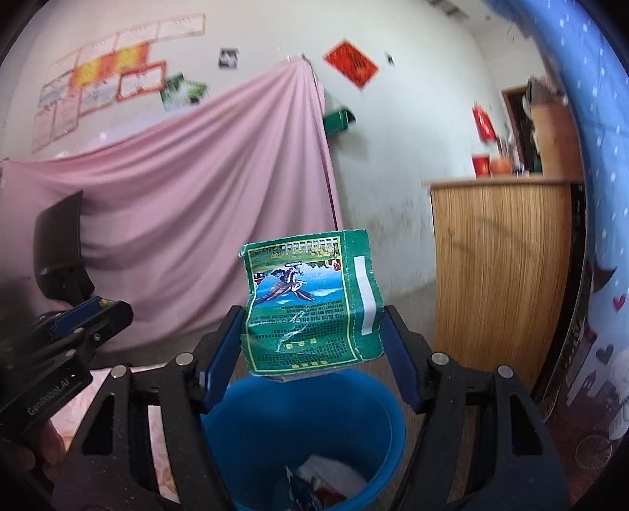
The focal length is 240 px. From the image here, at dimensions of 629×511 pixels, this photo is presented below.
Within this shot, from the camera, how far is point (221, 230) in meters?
1.000

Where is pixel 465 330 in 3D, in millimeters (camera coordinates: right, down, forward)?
(434, 225, 545)

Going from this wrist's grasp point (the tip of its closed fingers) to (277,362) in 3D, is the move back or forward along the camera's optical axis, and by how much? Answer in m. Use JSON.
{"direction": "back", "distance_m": 0.026}

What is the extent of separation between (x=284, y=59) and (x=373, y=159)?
78.5 centimetres

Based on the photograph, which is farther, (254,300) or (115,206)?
(115,206)

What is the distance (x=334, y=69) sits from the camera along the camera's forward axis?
3.761ft

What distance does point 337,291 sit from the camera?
0.112m

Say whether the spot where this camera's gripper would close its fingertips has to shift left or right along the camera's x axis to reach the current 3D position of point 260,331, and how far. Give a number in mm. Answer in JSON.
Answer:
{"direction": "left", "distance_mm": 24}

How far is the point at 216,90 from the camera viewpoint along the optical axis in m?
0.930

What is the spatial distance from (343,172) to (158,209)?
36.74 inches

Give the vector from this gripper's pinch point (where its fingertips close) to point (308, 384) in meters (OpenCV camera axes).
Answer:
(-0.004, 0.175, 0.209)

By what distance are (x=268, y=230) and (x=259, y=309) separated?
96.1cm

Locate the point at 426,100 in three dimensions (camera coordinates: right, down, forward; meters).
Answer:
(0.895, -1.153, 1.443)

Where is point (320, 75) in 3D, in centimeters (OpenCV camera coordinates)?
(5.9, -100.2, 112.1)

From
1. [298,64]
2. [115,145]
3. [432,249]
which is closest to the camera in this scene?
[115,145]

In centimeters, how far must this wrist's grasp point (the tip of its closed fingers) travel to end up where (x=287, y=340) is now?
2.8

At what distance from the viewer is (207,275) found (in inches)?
38.46

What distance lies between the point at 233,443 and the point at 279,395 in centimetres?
11.4

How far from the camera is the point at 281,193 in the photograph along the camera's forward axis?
41.58 inches

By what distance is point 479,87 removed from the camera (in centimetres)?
177.8

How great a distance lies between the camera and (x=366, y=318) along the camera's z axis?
0.106 meters

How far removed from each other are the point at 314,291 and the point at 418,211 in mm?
1570

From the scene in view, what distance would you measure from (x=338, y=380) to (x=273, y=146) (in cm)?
99.6

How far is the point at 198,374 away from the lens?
0.232 feet

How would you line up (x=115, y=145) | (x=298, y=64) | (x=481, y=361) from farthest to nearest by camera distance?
1. (x=298, y=64)
2. (x=115, y=145)
3. (x=481, y=361)

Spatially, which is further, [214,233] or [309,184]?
[309,184]

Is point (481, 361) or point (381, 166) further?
point (381, 166)
